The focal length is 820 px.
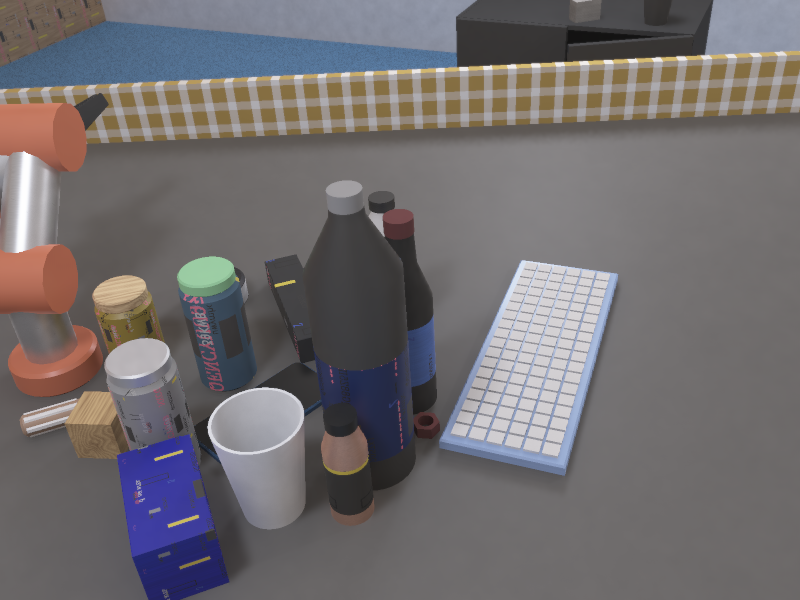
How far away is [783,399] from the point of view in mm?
884

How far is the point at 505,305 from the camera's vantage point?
1030 millimetres

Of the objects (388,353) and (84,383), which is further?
(84,383)

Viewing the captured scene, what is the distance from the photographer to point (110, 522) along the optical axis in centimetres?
79.9

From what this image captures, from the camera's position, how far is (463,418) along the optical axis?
0.864 meters

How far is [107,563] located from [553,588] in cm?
40.6

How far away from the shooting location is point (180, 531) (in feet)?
2.270

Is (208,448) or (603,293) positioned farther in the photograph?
(603,293)

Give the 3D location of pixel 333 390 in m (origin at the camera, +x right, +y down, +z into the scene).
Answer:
(-0.061, 0.082, 0.748)

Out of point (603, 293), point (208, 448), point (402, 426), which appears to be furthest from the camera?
point (603, 293)

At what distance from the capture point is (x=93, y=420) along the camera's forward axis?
2.778ft

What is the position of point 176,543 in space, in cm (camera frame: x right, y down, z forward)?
(-18.6, 20.3, 68.4)

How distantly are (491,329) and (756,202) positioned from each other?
0.520 meters

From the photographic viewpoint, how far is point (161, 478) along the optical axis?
743 mm

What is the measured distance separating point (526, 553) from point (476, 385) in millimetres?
215

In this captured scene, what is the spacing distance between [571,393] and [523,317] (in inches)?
5.72

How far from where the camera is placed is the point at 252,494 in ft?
2.442
